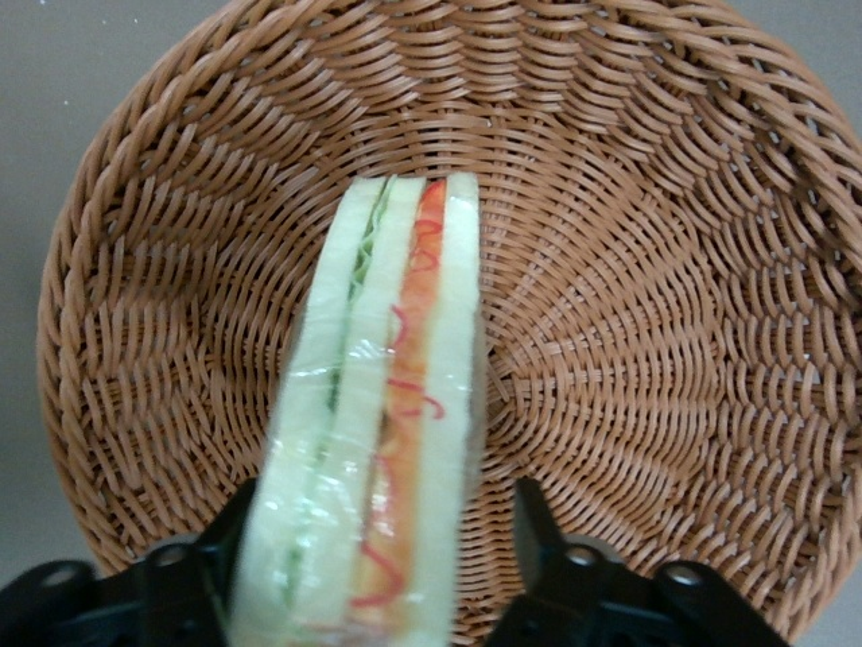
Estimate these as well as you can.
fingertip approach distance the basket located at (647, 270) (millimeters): 51
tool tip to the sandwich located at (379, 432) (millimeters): 43
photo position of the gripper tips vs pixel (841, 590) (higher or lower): higher
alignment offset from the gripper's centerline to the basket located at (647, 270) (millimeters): right 95, up 68
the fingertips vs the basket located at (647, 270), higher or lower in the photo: lower
